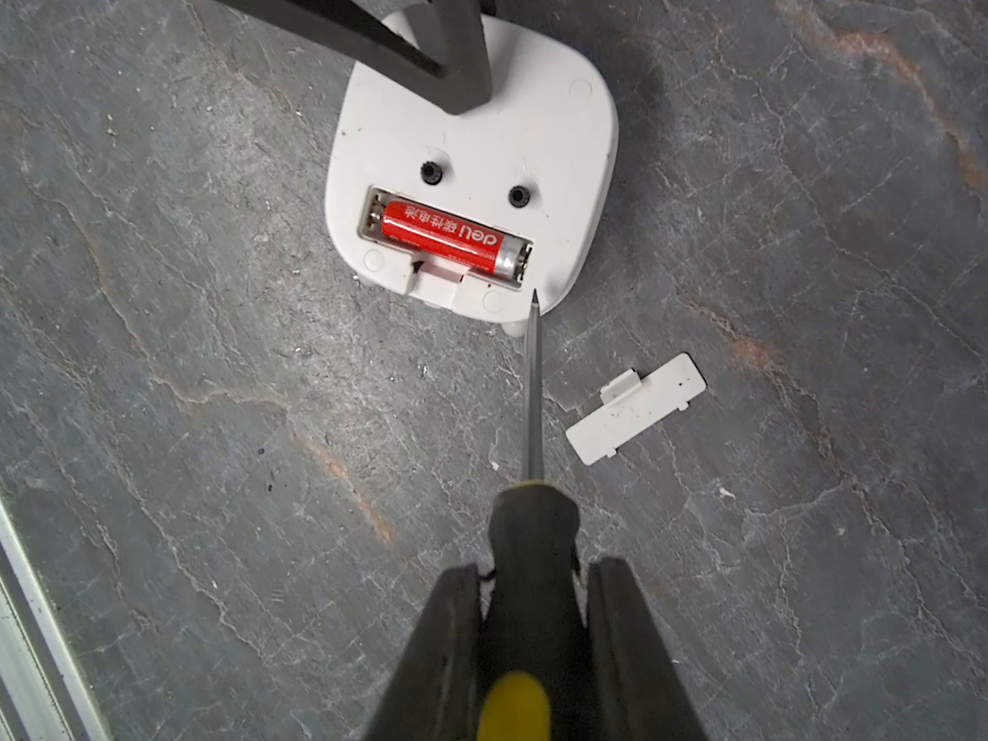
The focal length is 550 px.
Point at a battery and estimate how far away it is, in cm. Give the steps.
Location: (404, 221)
Opposite edges: (370, 208), (525, 264)
Size in the image = √((525 − 370)² + (264 − 208)²) = 165 px
Actual size ≈ 5.4 cm
Depth = focal length × actual size ÷ size in the image = 550 × 5.4 ÷ 165 = 18.0 cm
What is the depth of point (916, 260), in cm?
21.5
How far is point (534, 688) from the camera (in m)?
0.065
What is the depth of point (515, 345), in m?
0.227
